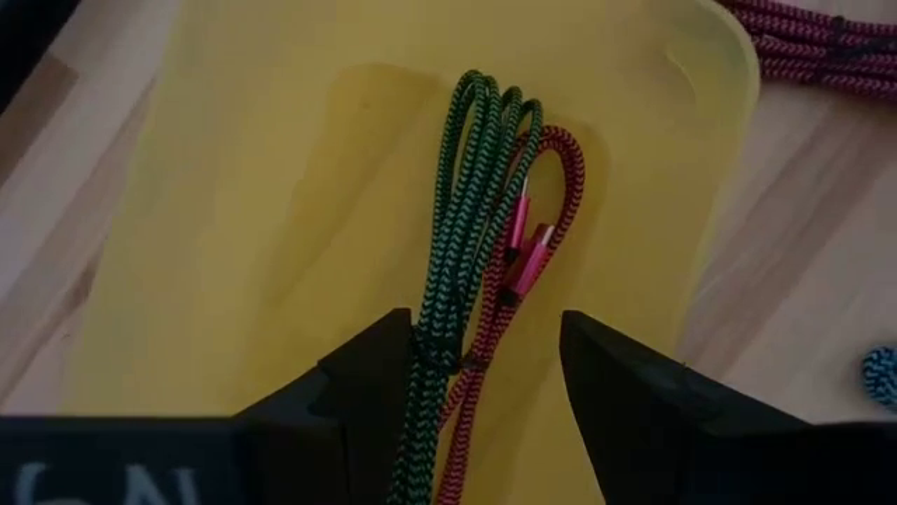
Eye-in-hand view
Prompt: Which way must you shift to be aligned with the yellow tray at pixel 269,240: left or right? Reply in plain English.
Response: Relative to the end effector, the yellow tray at pixel 269,240 falls on the left.

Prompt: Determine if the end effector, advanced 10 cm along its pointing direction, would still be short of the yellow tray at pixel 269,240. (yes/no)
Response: no

